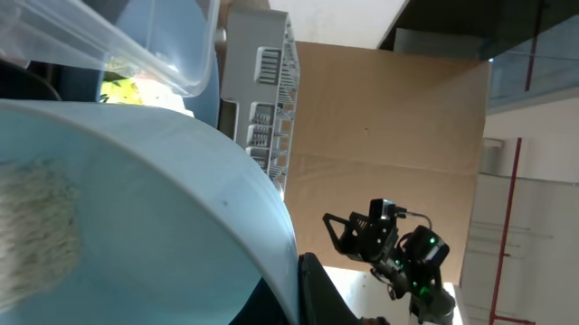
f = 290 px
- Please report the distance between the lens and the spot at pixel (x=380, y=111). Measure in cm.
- 106.6 cm.
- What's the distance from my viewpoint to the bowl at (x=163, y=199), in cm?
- 12.4 cm.
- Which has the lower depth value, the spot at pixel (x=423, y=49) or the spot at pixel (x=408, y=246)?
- The spot at pixel (x=408, y=246).
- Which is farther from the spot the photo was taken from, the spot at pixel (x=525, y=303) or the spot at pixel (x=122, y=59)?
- The spot at pixel (x=525, y=303).
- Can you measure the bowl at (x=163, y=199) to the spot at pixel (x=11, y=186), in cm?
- 4.9 cm.
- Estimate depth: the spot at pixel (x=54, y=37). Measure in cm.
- 9.8 cm.
